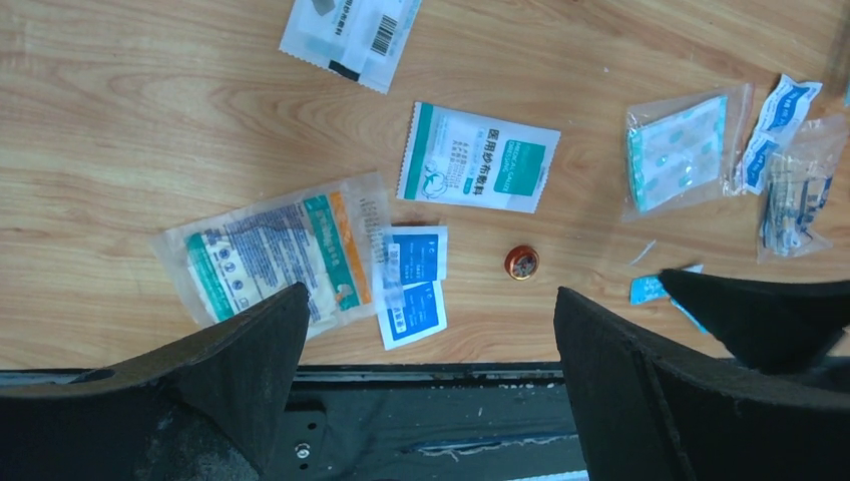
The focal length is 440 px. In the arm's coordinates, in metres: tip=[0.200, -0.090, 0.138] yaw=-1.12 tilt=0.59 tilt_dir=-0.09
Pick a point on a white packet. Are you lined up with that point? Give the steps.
White packet: at (476, 164)
Going straight down, the gripper lands at: (361, 195)
Error right in the picture ≈ 0.075 m
Error up in the picture ≈ 0.013 m
Picture right, in the arm's axes = (cos(yaw), sin(yaw)) = (cos(-1.12), sin(-1.12)) = (0.436, -0.900)
Picture up, in the arm's axes = (-sin(yaw), cos(yaw)) = (0.900, 0.436)
Move = error right * picture right + error up * picture up = 0.075 * (0.436, -0.900) + 0.013 * (0.900, 0.436) = (0.044, -0.062) m
New position = tip + move = (0.200, -0.090) + (0.044, -0.062) = (0.244, -0.152) m
Length of the move = sqrt(0.044^2 + (-0.062)^2) = 0.076 m
Lined up (within 0.02 m)? 0.076 >= 0.02, so no
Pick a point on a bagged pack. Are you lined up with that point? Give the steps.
Bagged pack: at (305, 237)
Going straight down, the gripper lands at: (361, 195)
Error right in the picture ≈ -0.035 m
Error up in the picture ≈ -0.024 m
Picture right, in the arm's axes = (cos(yaw), sin(yaw)) = (cos(-1.12), sin(-1.12)) = (0.436, -0.900)
Picture up, in the arm's axes = (-sin(yaw), cos(yaw)) = (0.900, 0.436)
Move = error right * picture right + error up * picture up = -0.035 * (0.436, -0.900) + (-0.024) * (0.900, 0.436) = (-0.037, 0.021) m
New position = tip + move = (0.200, -0.090) + (-0.037, 0.021) = (0.163, -0.069) m
Length of the move = sqrt((-0.037)^2 + 0.021^2) = 0.043 m
Lined up (within 0.02 m)? 0.043 >= 0.02, so no
